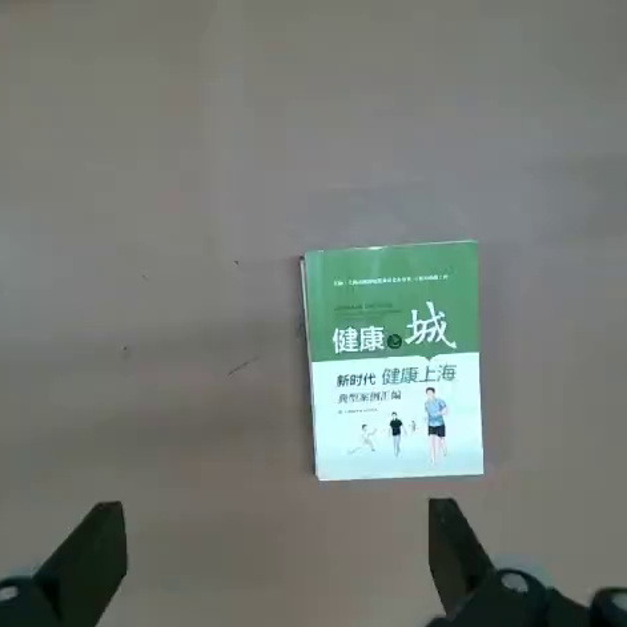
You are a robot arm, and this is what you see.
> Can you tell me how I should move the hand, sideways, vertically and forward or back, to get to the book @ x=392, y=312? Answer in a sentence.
The move is 0.091 m to the right, 0.021 m up and 0.373 m forward.
